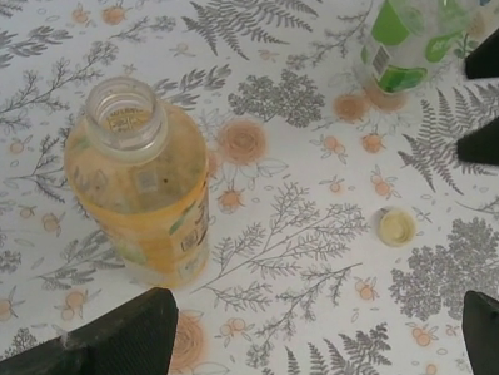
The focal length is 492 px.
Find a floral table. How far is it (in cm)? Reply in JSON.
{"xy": [292, 349], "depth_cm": 37.5}
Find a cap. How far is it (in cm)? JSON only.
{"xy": [393, 227], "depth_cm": 42.2}
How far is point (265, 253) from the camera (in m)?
0.393
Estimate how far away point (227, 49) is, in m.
0.443
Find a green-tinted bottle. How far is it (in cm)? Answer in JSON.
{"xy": [413, 31], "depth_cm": 37.1}
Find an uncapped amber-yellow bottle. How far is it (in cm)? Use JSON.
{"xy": [142, 181], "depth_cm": 20.4}
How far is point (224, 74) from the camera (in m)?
0.434
